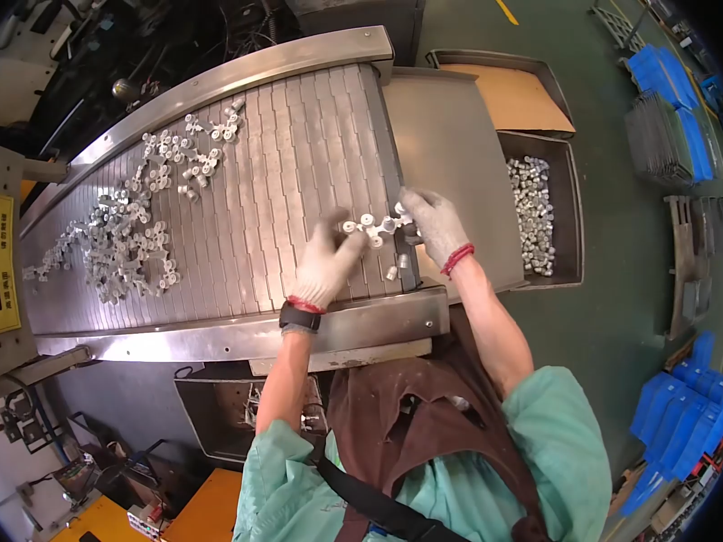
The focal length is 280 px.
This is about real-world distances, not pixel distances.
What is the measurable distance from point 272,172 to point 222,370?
2.372 ft

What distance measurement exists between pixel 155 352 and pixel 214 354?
186 millimetres

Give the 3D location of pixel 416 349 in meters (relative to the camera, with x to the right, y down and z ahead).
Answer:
(0.109, 0.155, 0.528)

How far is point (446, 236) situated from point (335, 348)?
300 millimetres

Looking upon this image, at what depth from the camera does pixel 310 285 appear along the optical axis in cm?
40.3

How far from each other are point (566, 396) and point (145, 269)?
0.825 metres

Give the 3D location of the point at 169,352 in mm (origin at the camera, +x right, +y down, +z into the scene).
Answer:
(-451, 192, 520)

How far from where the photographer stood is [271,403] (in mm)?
352

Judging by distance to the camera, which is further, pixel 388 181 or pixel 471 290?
pixel 388 181

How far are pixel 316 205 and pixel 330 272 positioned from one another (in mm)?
173

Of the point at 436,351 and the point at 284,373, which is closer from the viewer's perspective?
the point at 284,373

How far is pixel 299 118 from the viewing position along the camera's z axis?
1.638 ft

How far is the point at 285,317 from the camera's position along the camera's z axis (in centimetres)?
40.8

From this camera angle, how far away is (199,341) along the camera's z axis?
0.514m

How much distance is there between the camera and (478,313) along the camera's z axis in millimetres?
387

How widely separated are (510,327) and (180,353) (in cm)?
66.1

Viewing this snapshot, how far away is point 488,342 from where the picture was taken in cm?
37.2

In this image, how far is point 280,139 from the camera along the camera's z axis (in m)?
0.505

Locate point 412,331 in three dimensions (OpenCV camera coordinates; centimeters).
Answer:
(9.6, 11.2, 50.0)

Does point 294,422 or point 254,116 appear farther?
point 254,116

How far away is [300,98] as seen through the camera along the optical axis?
19.41 inches
